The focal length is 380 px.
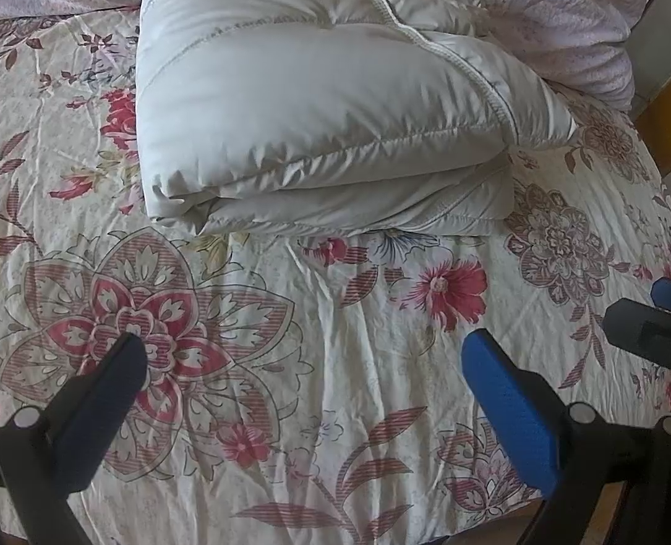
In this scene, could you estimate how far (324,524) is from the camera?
19.7 cm

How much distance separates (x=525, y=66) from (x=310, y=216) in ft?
0.631

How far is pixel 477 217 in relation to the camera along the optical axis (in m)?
0.273

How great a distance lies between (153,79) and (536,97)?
0.250 meters

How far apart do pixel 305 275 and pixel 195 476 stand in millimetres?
148

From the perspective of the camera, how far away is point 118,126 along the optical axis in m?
0.259

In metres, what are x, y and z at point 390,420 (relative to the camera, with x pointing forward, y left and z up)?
(0.232, -0.036, -0.096)

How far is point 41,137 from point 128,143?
0.287ft

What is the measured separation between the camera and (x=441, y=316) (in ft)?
0.876

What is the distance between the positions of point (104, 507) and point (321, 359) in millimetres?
170

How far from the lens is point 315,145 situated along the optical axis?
0.174 m

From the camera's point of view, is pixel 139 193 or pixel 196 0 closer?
pixel 196 0

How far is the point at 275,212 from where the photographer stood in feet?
0.717

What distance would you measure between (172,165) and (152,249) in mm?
82

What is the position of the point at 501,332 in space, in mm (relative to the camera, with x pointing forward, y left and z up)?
(278, -131, -49)

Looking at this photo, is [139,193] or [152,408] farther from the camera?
[139,193]

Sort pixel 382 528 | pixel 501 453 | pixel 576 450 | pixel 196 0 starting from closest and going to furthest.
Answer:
pixel 576 450 < pixel 196 0 < pixel 382 528 < pixel 501 453

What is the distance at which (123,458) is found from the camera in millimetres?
179

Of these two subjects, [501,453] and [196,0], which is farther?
[501,453]

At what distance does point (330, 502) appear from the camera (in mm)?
203

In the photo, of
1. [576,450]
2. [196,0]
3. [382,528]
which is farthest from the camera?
[382,528]

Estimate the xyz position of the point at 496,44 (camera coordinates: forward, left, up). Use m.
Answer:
(0.252, -0.138, 0.183)

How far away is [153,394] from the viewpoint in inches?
7.87
